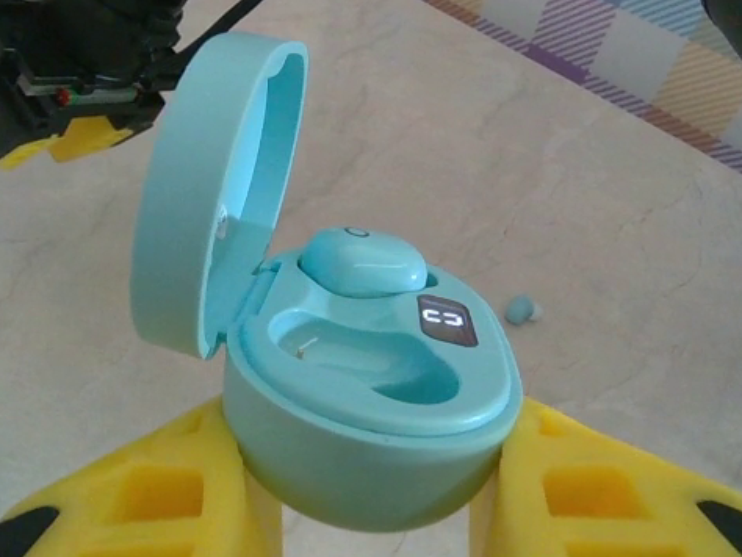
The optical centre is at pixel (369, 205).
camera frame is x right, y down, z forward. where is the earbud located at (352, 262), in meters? (-0.003, 0.009, 0.096)
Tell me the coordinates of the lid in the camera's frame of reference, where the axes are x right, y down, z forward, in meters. (-0.016, -0.004, 0.066)
